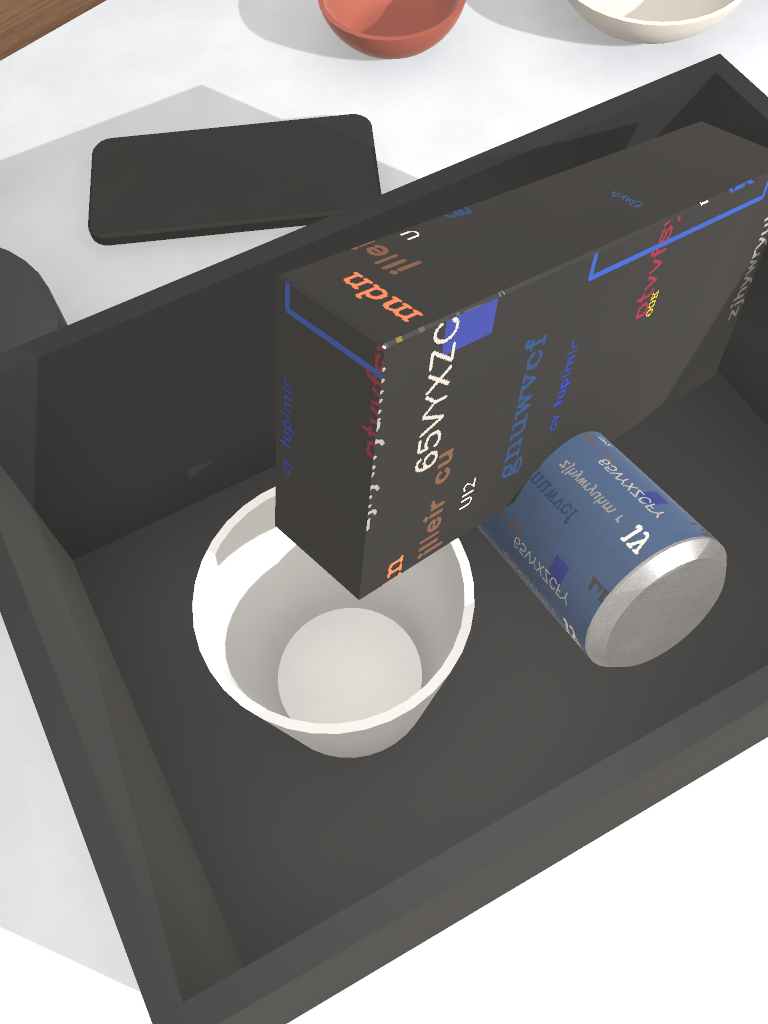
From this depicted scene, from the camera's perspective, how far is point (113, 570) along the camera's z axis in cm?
38.9

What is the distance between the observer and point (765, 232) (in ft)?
1.073

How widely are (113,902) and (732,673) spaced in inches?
9.47

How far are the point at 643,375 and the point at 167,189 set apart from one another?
27.9 cm

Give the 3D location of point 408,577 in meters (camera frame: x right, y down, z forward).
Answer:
(0.009, 0.023, 0.340)

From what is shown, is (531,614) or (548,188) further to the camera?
(531,614)

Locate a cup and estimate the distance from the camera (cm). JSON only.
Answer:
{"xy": [327, 636], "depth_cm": 36.8}

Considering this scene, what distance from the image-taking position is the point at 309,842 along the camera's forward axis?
1.104 ft

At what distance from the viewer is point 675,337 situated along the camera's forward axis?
0.324m

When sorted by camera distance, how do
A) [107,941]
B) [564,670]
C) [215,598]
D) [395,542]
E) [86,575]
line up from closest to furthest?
[395,542] → [215,598] → [107,941] → [564,670] → [86,575]

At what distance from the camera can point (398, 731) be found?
316 mm

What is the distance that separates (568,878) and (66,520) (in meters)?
0.226

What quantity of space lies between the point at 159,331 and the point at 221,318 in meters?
0.022

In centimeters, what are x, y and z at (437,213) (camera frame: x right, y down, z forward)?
(1.9, -10.3, 33.2)

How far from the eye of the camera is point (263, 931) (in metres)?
0.324

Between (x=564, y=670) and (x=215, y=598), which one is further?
(x=564, y=670)

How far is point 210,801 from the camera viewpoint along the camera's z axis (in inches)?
13.56

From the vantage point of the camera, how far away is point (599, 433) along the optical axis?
323 millimetres

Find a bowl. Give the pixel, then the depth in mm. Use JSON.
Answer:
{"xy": [391, 24], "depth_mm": 544}
